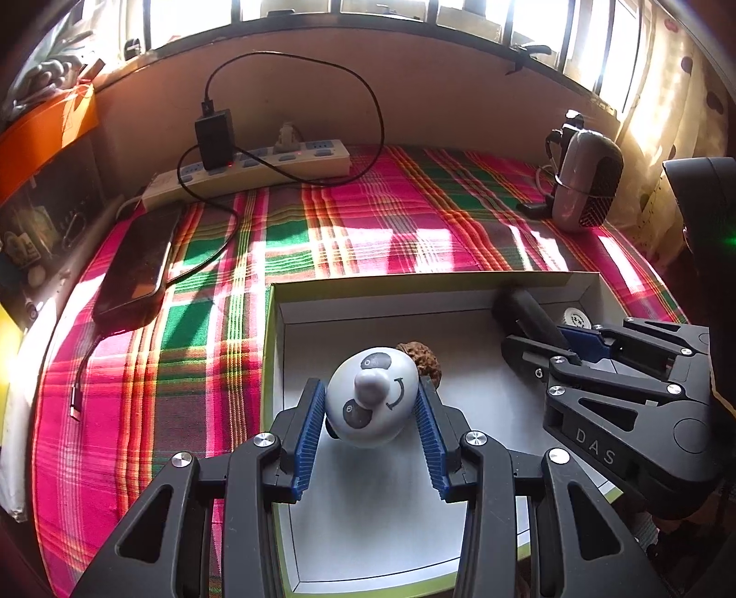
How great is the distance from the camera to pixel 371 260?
205mm

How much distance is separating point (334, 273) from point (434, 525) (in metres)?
0.164

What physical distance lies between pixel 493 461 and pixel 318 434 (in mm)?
64

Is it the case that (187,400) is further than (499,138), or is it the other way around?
(499,138)

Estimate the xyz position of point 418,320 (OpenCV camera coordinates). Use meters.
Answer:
(0.031, 0.005, 0.172)

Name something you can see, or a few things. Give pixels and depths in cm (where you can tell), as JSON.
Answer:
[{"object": "dark phone", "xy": [136, 267], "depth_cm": 17.6}, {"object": "shallow white box", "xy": [276, 322]}, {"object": "orange box", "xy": [46, 129]}, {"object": "black charger", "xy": [214, 136], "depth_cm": 23.6}, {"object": "plaid cloth", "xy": [368, 216], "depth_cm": 24.6}, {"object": "white egg-shaped panda toy", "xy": [373, 396], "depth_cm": 10.1}]

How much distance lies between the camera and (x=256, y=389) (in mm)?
139

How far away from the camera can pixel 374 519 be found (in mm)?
102

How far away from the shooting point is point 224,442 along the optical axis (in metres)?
0.119

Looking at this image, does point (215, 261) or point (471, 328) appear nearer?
point (471, 328)

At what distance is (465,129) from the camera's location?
0.385m

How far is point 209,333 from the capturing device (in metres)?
0.158

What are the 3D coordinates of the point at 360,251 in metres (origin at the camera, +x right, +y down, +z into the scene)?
(-0.005, -0.046, 0.209)

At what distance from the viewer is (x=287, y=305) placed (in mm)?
151

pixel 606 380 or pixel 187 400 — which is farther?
pixel 187 400

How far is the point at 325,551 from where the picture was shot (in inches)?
3.58

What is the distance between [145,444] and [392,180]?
335 mm

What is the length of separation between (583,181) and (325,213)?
0.904 feet
